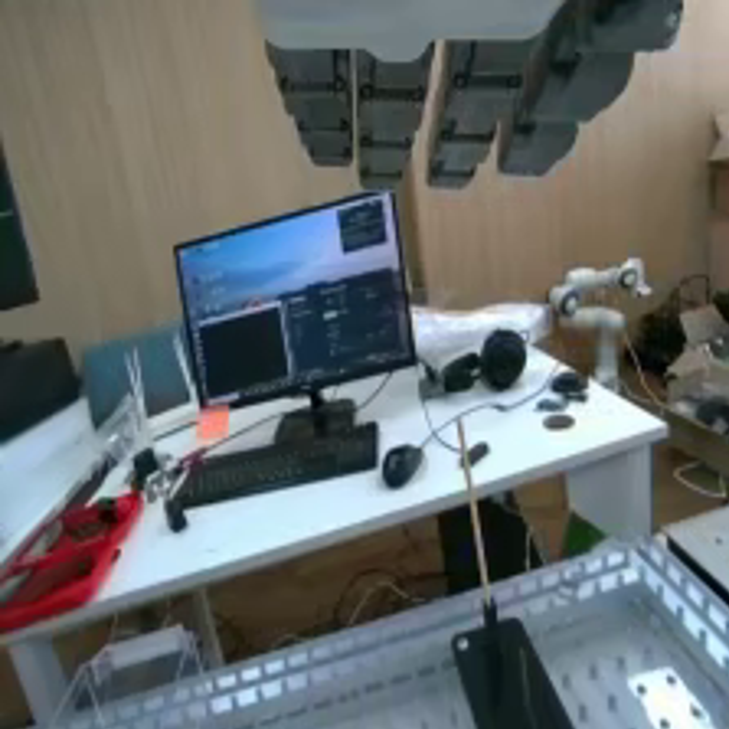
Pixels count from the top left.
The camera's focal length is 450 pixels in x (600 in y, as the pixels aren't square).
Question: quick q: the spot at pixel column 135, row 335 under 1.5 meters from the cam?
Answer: no

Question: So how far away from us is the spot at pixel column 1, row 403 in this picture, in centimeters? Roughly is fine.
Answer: 104 centimeters.

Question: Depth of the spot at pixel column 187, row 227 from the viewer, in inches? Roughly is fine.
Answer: Approximately 101 inches.

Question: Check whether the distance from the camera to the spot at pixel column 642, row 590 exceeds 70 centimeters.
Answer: no

